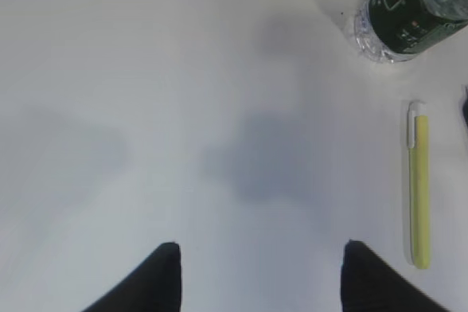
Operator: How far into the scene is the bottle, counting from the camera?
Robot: Around 26.3 cm
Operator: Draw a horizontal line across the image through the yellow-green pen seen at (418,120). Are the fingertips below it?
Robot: Yes
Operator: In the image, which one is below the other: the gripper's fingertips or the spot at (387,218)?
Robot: The gripper's fingertips
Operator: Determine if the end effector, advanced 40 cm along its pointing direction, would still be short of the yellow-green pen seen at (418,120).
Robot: No
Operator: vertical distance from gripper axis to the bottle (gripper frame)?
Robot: 6.8 cm up
